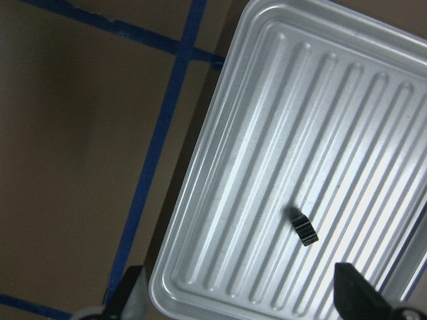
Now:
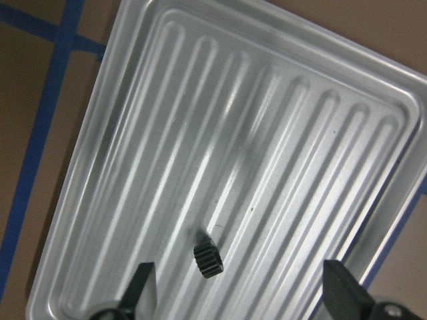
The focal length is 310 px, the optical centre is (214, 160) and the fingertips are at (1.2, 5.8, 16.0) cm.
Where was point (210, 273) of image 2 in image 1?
[309, 241]
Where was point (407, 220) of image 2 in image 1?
out of view
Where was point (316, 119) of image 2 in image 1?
[393, 106]
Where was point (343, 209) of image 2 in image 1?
[415, 182]
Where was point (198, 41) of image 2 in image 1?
[295, 47]
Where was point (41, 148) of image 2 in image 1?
[162, 143]
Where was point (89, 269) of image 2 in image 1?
[199, 245]
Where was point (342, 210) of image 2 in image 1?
[414, 183]
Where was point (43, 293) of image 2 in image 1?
[161, 269]
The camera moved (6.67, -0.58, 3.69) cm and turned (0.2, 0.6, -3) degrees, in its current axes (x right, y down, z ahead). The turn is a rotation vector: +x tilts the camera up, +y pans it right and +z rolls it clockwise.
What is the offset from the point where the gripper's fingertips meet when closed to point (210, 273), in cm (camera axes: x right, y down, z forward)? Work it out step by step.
Match in image 1: (309, 241)
Lens distortion: small
Without the rotation = (309, 241) rotated by (-0.2, -0.6, 3) degrees = (301, 247)
Parallax in x = 301 − 210 = 91 px
Pixels from centre = 301 − 214 = 87 px
Depth = (focal length × move right − pixels from centre × move ahead) / parallax = (310 × 6.67 − 87 × 3.69) / 91 = (2067.7 − 321.03) / 91 = 1746.67 / 91 = 19.2 cm
Right of the camera = (x − centre x) × depth / focal length = (210 − 214) × 19.2 / 310 = -0.2 cm
Down from the camera = (y − centre y) × depth / focal length = (273 − 160) × 19.2 / 310 = 7.0 cm
From the fingertips = (right, down, depth) − fingertips = (-0.2, 7.0, 19.2) − (1.2, 5.8, 16.0) = (-1.4, 1.2, 3.2) cm
Between the fingers? no
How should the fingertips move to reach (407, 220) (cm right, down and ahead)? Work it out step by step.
Match in image 1: out of view, so can't triangulate
Estimated depth ≈ 20.4 cm
Right of the camera = (x − centre x) × depth / focal length = (407 − 214) × 20.4 / 310 = 12.7 cm
Down from the camera = (y − centre y) × depth / focal length = (220 − 160) × 20.4 / 310 = 3.9 cm
From the fingertips = (right, down, depth) − fingertips = (12.7, 3.9, 20.4) − (1.2, 5.8, 16.0) = (11.5, -1.9, 4.4) cm
Between the fingers? no
